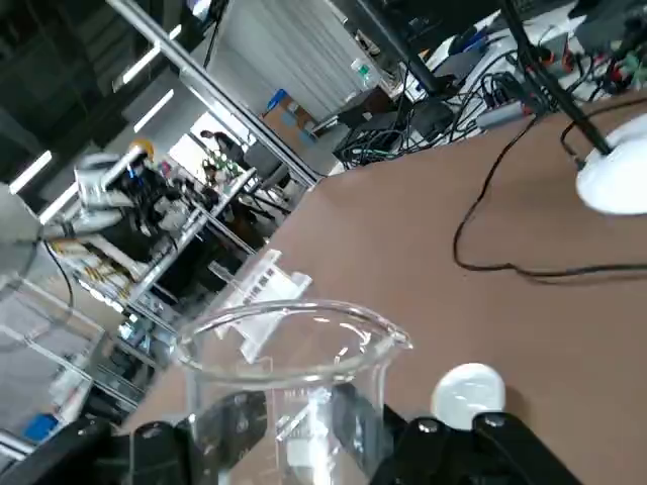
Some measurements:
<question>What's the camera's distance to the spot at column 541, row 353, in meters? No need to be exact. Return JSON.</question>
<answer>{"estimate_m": 0.34}</answer>
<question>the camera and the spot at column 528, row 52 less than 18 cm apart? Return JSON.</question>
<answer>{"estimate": false}</answer>
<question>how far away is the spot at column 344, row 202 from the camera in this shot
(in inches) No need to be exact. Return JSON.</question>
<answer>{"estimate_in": 40}</answer>
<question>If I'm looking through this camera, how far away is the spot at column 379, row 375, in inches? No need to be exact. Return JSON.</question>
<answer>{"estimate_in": 5}</answer>
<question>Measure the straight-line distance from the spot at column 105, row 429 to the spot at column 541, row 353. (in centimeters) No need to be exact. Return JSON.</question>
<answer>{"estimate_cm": 35}</answer>
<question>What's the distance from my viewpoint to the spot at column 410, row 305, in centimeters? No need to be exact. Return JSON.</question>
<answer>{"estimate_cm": 53}</answer>
